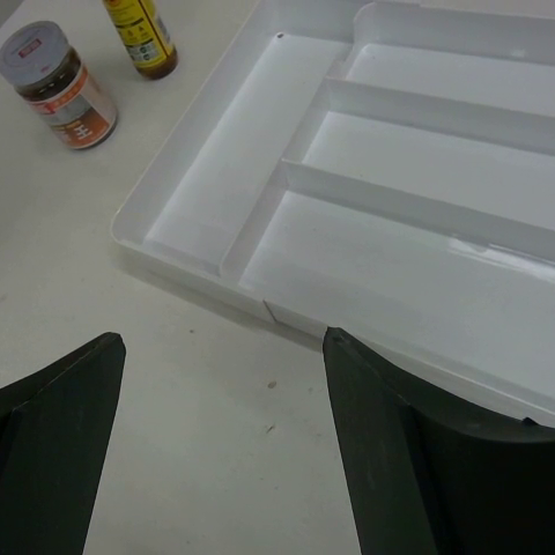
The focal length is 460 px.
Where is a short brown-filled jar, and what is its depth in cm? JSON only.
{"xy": [46, 72], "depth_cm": 36.0}
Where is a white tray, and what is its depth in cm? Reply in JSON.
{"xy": [389, 176], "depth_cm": 33.2}
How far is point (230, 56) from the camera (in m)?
0.381
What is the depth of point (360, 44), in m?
0.380
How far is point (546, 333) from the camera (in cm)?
26.2
